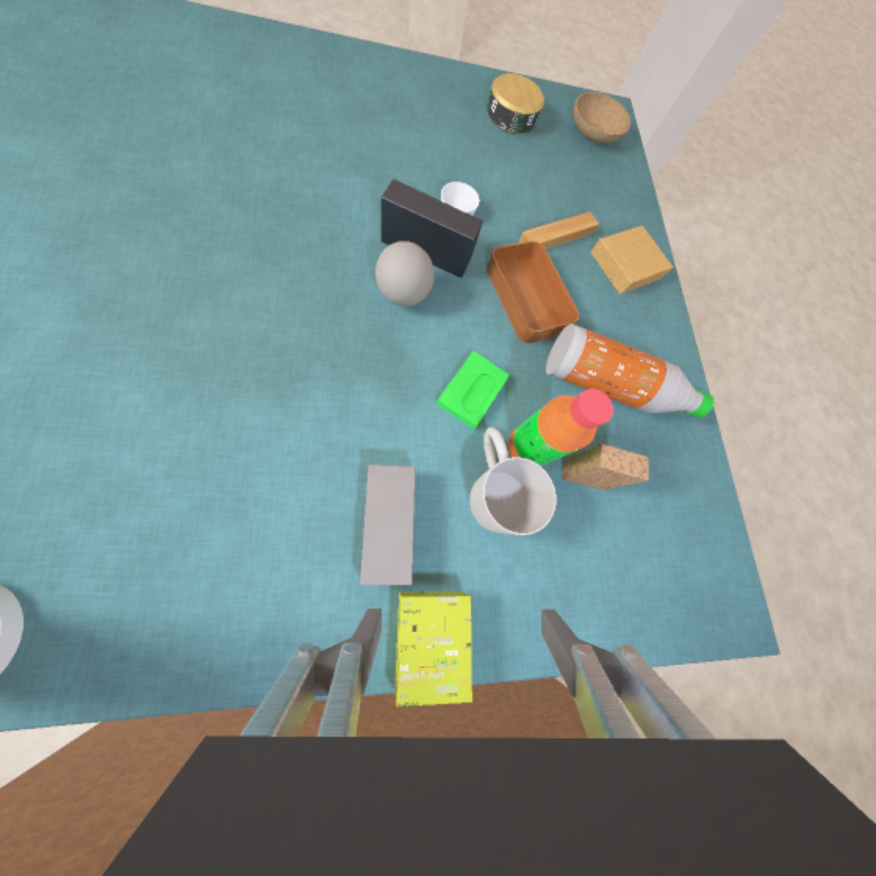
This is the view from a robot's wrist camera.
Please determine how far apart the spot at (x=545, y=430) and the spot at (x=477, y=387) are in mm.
114
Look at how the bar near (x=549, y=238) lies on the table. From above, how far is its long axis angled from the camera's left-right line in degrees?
28
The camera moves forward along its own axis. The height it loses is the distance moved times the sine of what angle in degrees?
71
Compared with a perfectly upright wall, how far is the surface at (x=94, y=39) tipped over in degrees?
90
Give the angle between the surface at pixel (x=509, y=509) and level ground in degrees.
0
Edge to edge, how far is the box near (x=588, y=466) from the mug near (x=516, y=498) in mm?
45
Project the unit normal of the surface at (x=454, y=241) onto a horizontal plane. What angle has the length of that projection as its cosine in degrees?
1
